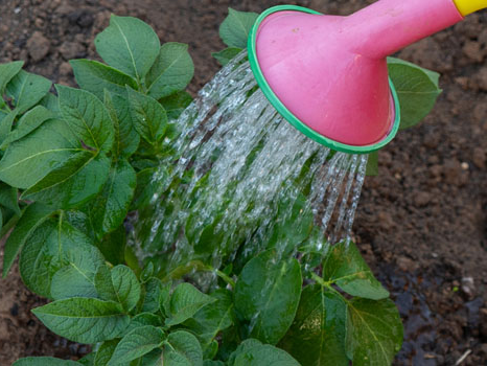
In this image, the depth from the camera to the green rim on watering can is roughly 52cm.
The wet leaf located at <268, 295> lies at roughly 60cm from the camera.
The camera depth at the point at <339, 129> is 52cm.
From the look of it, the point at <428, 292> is 83cm from the camera.
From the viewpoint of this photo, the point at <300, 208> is 62cm away.
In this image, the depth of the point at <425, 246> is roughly 85cm.
